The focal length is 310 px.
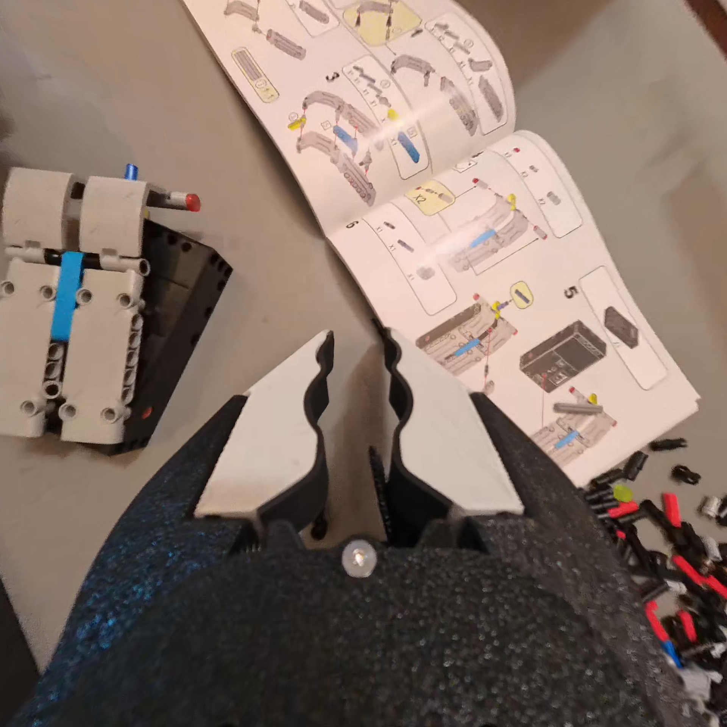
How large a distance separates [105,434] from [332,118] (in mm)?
182

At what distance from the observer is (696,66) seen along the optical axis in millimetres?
186

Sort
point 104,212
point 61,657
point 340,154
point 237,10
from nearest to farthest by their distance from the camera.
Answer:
point 61,657 < point 104,212 < point 340,154 < point 237,10

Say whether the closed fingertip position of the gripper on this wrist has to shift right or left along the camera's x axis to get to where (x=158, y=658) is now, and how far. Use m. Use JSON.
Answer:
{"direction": "left", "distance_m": 0.027}

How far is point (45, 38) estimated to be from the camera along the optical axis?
175 mm

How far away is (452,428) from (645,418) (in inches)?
5.99

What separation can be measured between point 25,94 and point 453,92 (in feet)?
0.782

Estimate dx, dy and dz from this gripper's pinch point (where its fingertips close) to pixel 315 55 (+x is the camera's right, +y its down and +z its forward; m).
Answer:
(-0.026, -0.155, 0.016)

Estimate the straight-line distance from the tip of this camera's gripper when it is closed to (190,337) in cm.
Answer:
8.8

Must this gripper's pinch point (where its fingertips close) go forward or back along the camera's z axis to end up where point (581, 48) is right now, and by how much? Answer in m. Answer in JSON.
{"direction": "forward", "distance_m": 0.033}

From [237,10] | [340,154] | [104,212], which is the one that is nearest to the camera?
[104,212]

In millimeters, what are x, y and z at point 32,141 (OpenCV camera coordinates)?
(-184, -124, 170)

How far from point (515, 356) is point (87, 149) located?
0.862 feet

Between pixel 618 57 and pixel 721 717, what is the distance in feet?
1.191

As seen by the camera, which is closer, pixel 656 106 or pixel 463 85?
pixel 463 85

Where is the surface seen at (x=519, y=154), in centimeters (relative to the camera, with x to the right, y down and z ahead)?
(8.4, -11.2, 16.3)

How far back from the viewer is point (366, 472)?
0.527 feet

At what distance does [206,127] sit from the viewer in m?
0.174

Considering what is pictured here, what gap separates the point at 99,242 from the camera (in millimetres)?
129

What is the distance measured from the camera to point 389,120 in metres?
0.157

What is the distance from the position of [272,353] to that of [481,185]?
0.143 metres

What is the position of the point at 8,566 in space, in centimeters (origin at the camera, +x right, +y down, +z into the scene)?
(-17.5, 10.0, 15.0)

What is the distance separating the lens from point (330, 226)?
0.545 feet

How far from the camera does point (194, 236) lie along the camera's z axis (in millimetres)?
169

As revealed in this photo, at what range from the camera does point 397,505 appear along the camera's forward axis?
78mm

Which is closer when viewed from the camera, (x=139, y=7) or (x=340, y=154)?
(x=340, y=154)
